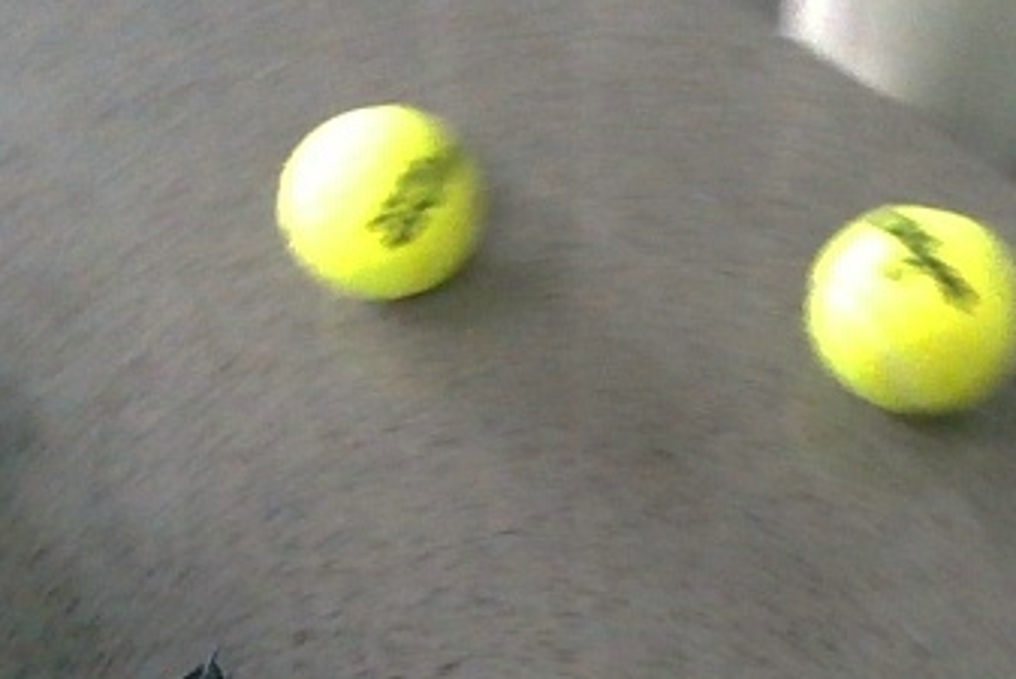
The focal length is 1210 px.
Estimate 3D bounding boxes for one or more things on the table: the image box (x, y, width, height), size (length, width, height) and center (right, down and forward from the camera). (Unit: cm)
- yellow tennis ball: [277, 106, 205, 193]; [6.9, 4.7, 6.2]; [-4.2, -4.0, 44.0] cm

